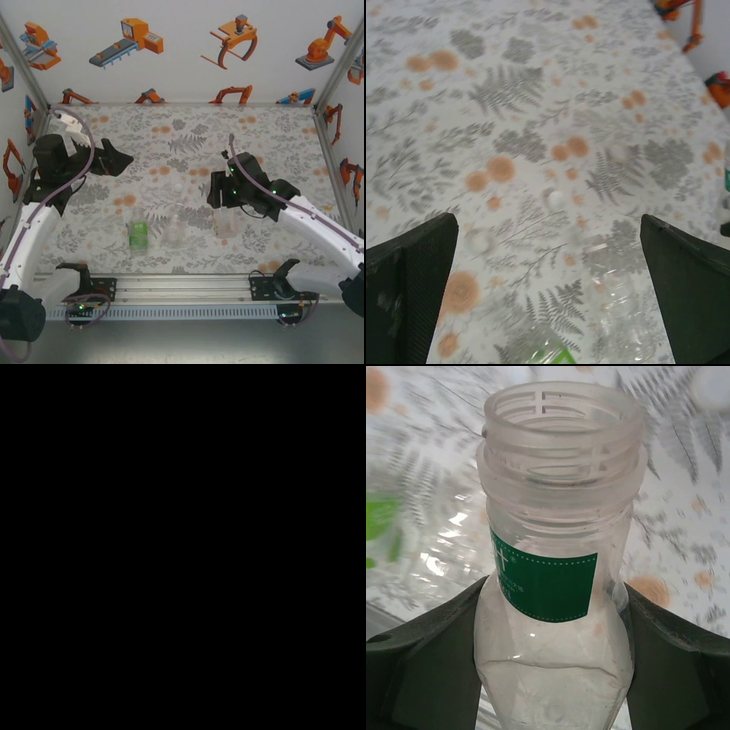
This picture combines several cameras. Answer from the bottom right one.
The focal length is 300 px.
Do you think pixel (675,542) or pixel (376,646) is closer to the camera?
pixel (376,646)
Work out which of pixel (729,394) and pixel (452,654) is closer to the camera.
pixel (452,654)
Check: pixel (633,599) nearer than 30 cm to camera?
yes
